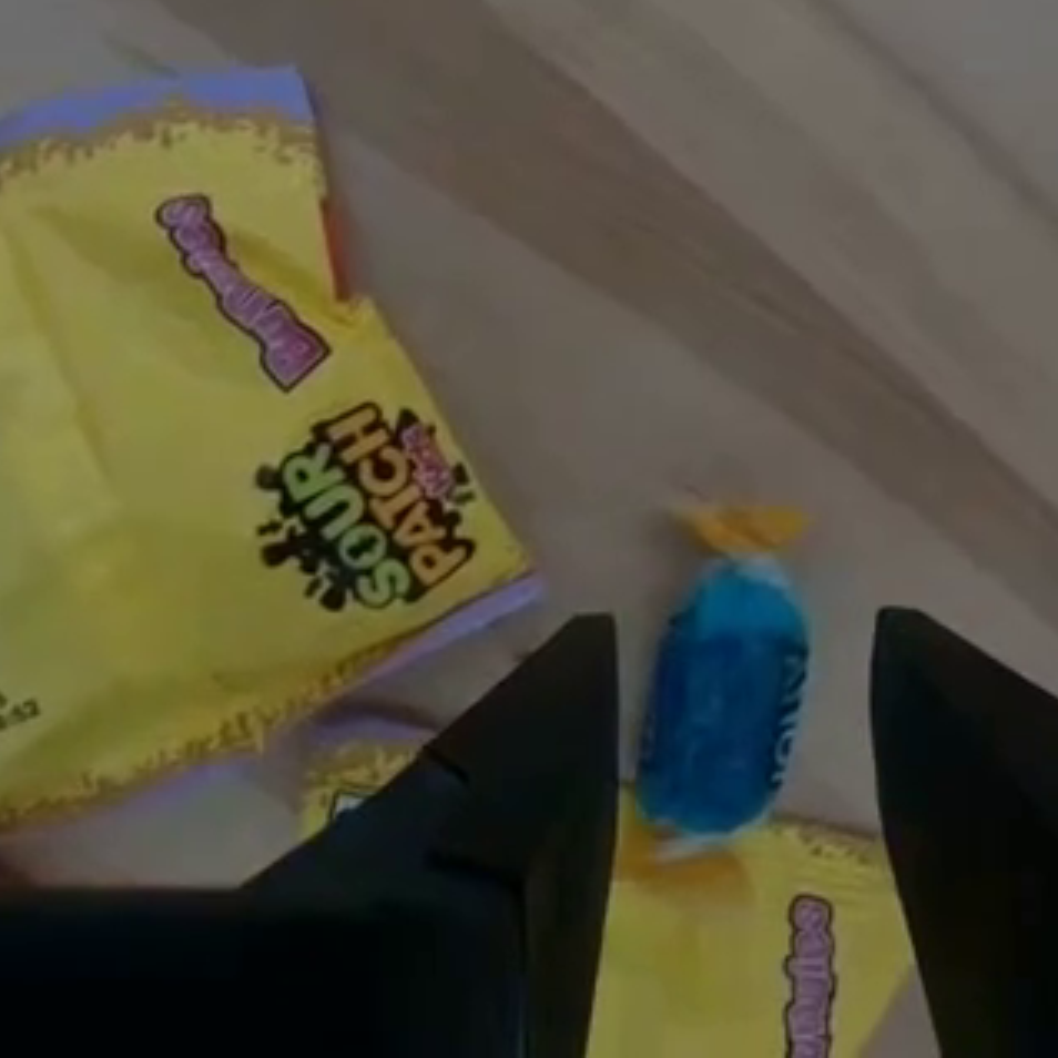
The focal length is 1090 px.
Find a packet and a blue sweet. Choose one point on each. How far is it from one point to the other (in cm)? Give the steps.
Packet: pixel (11, 444), depth ≈ 11.6 cm
Blue sweet: pixel (723, 690), depth ≈ 13.1 cm
Offset in the image plane ≈ 8.3 cm
Depth offset = 13.1 − 11.6 = 1.5 cm
Total distance = √(offset in the image plane² + depth offset²) = √(8.3² + 1.5²) = 8.4 cm
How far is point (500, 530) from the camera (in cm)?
12.9
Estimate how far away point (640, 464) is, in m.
0.14
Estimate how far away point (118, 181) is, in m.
0.12
